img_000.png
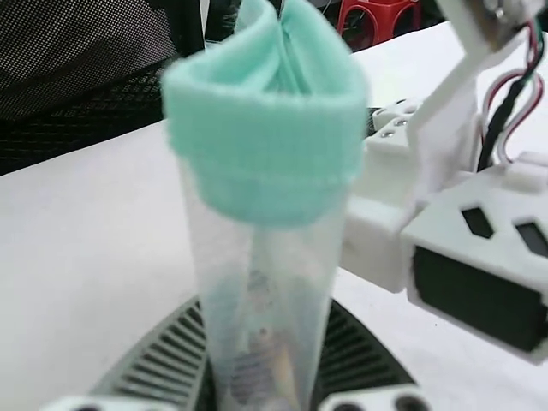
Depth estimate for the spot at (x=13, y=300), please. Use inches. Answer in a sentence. As far as I can tell, the spot at (x=13, y=300) is 10 in from the camera.
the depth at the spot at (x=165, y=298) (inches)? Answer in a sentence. The range from the camera to the spot at (x=165, y=298) is 10 in.
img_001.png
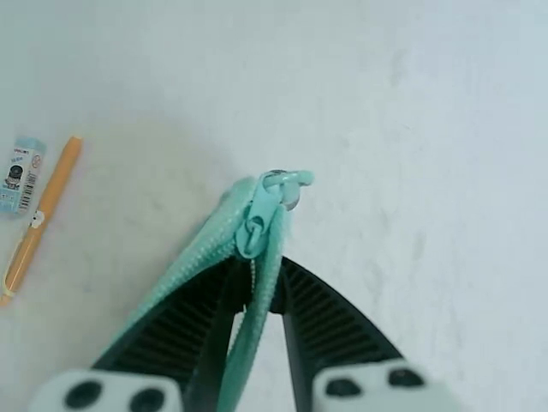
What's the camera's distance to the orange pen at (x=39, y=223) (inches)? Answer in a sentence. The orange pen at (x=39, y=223) lies at roughly 11 in from the camera.
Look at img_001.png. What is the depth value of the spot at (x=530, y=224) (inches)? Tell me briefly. The spot at (x=530, y=224) is at a depth of 12 in.
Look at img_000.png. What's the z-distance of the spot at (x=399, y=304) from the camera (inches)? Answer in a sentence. Seen from the camera, the spot at (x=399, y=304) lies at a depth of 10 in.
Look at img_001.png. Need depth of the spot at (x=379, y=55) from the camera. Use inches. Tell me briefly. The camera depth at the spot at (x=379, y=55) is 12 in.
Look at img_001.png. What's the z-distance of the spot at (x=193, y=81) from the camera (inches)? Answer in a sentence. The spot at (x=193, y=81) lies at roughly 12 in from the camera.
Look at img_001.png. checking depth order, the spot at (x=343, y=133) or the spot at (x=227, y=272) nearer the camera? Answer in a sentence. Of the spot at (x=343, y=133) and the spot at (x=227, y=272), the one in front from the camera's view is the spot at (x=227, y=272).
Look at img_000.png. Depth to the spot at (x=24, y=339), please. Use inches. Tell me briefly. The spot at (x=24, y=339) sits 10 in from the camera.
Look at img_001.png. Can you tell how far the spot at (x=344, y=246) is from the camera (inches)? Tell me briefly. The spot at (x=344, y=246) is at a depth of 12 in.
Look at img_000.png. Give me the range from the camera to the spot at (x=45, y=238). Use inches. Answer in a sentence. Measured from the camera, the spot at (x=45, y=238) is 12 in away.
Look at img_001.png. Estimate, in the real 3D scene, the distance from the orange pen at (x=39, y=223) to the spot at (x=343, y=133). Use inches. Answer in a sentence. distance from the orange pen at (x=39, y=223) to the spot at (x=343, y=133) is roughly 9 in
